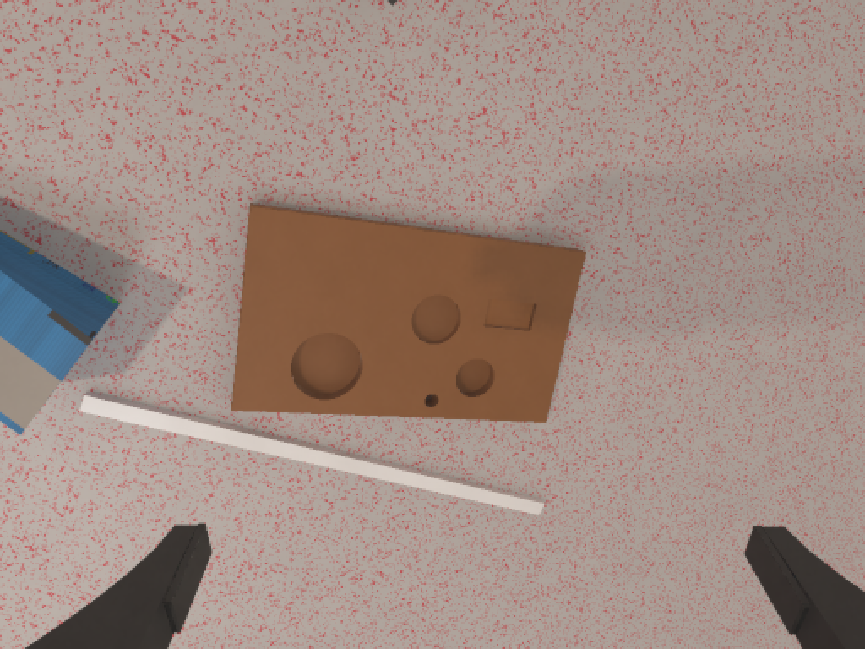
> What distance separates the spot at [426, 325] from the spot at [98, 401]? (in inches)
about 6 inches
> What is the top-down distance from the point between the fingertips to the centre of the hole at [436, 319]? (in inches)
about 2 inches
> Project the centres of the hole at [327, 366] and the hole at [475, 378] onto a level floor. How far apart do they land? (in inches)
about 3 inches
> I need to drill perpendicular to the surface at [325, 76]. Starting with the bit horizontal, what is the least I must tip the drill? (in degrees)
about 90°
